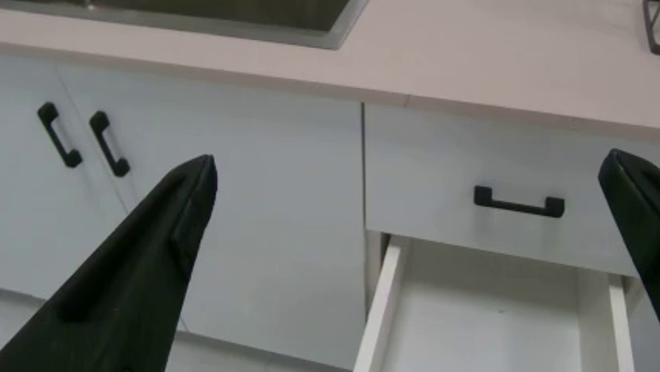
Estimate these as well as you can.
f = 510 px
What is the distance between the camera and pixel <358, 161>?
0.603 m
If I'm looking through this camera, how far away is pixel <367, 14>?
0.643 m
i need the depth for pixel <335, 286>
0.785 m
